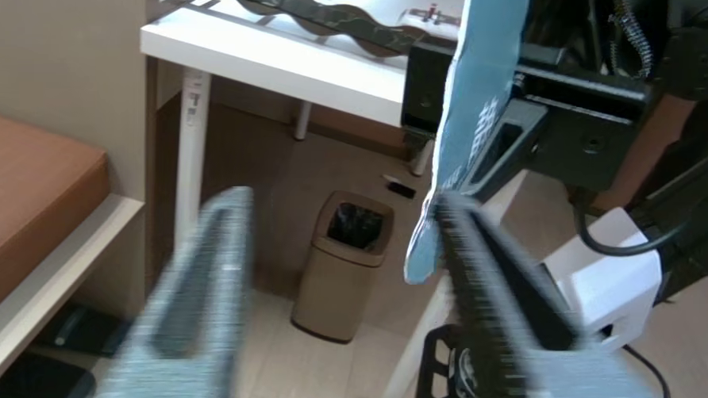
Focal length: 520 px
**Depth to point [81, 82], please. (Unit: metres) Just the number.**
0.711

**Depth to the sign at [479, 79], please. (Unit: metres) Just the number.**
0.184

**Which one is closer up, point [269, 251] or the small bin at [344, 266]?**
small bin at [344, 266]

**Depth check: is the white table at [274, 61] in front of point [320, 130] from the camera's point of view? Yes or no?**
yes

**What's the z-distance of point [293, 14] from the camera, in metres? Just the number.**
0.721

